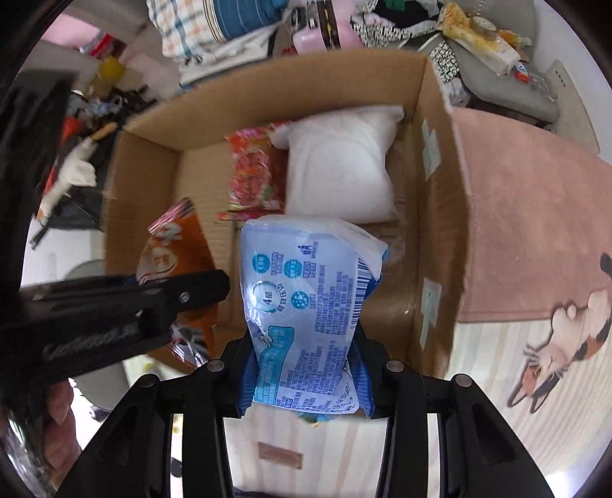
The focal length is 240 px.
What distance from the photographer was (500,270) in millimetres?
182

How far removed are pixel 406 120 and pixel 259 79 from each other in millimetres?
143

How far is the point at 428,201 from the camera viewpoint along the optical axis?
0.17 metres

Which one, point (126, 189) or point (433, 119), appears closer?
point (433, 119)

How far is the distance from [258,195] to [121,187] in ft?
0.58

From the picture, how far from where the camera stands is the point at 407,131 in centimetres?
19.6

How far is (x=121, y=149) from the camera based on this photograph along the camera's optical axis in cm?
19.7

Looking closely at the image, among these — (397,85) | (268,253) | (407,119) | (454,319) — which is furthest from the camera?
(407,119)

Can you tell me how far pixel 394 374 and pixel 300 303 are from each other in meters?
0.04

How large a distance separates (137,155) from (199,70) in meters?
0.73

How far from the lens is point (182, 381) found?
0.225 feet

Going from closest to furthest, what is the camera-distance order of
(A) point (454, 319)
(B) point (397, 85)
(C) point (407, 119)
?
(A) point (454, 319), (B) point (397, 85), (C) point (407, 119)

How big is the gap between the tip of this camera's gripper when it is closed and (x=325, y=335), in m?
0.05

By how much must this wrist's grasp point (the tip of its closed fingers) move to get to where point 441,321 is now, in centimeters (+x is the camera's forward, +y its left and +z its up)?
(0.2, -8.7, -0.5)

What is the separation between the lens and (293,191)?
0.609 ft

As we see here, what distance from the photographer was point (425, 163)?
0.17 metres

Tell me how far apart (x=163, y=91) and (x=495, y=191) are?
2.06 meters

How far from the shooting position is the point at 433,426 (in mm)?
201

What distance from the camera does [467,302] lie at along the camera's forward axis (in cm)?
19.4

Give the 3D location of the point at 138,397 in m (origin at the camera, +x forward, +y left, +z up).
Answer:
(0.052, 0.054, -0.045)

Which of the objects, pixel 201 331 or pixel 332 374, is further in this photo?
pixel 201 331

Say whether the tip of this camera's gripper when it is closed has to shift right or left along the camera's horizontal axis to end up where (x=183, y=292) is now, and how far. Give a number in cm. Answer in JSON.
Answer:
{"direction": "left", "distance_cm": 5.7}

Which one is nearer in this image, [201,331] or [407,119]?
[201,331]

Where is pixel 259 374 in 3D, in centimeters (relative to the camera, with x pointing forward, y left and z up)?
(8.9, 1.9, -4.8)

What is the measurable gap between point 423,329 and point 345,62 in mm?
215

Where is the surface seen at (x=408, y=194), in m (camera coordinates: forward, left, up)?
(0.201, -0.096, 0.060)

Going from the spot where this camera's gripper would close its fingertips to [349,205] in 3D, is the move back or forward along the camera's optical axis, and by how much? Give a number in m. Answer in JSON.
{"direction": "forward", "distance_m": 0.044}
